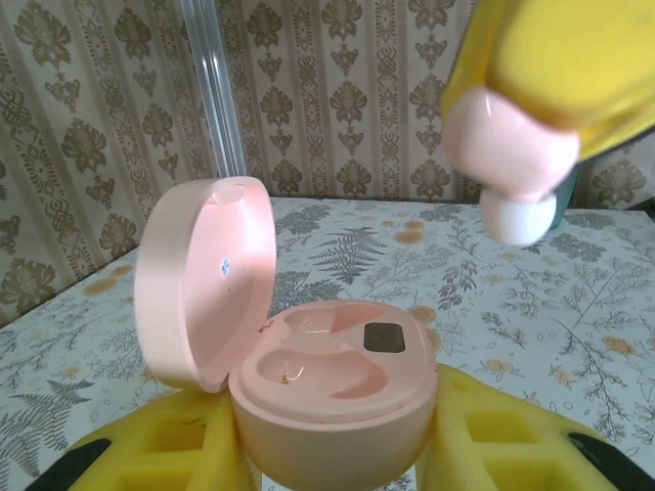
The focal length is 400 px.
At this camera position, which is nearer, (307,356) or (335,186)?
(307,356)

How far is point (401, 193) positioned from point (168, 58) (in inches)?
18.19

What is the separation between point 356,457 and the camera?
0.197 feet

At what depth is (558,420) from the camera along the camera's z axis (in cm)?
6.4

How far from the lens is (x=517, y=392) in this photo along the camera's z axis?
297mm

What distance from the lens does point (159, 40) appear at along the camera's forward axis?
0.641 meters

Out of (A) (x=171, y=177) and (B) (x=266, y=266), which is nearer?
(B) (x=266, y=266)

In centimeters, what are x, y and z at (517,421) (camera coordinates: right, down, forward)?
(3.1, 2.9, 6.6)

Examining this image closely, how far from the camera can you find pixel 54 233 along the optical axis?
0.509 metres

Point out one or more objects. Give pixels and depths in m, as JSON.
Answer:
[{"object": "open pink charging case", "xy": [333, 380], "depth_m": 0.070}, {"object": "lid", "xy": [206, 287], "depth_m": 0.079}]

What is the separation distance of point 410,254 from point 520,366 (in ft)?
0.700

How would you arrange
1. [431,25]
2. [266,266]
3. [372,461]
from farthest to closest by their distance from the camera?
1. [431,25]
2. [266,266]
3. [372,461]

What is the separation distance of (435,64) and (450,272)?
34.9 cm

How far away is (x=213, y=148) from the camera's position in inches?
31.05

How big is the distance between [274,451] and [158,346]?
25mm

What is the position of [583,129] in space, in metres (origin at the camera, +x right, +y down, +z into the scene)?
(0.038, -0.017, 0.059)

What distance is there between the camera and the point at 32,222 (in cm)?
48.2

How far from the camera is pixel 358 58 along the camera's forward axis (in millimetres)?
651
